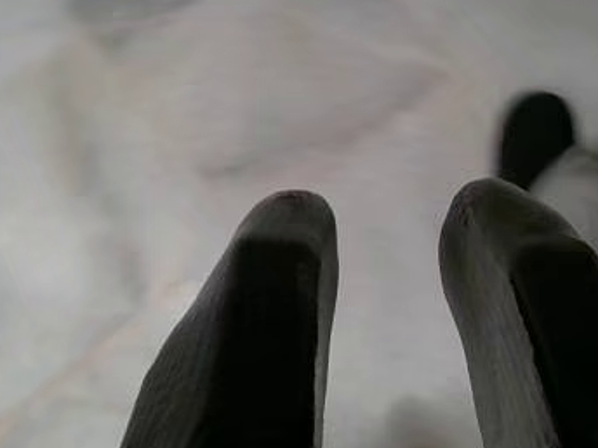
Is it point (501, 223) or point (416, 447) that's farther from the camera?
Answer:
Point (416, 447).
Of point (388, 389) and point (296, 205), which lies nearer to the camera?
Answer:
Point (296, 205).
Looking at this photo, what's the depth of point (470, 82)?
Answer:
582 millimeters.
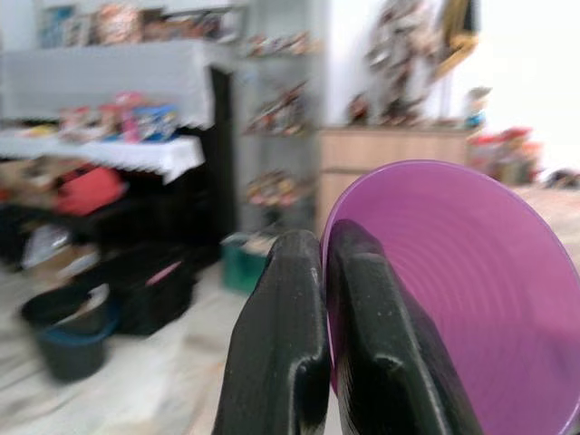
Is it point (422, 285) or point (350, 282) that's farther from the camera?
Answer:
Point (422, 285).
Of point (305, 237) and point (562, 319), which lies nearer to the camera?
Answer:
Point (305, 237).
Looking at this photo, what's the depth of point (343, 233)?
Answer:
87 millimeters.
